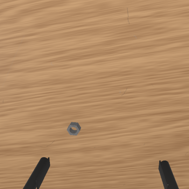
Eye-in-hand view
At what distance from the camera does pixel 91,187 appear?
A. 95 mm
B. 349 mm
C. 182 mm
C
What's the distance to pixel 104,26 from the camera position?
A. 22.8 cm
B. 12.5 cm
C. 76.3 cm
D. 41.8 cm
B
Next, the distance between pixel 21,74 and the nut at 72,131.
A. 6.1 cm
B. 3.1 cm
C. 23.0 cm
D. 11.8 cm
A
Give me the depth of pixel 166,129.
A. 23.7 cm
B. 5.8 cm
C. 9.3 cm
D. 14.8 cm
D
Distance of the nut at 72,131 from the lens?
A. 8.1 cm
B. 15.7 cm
B
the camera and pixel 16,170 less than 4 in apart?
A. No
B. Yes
A
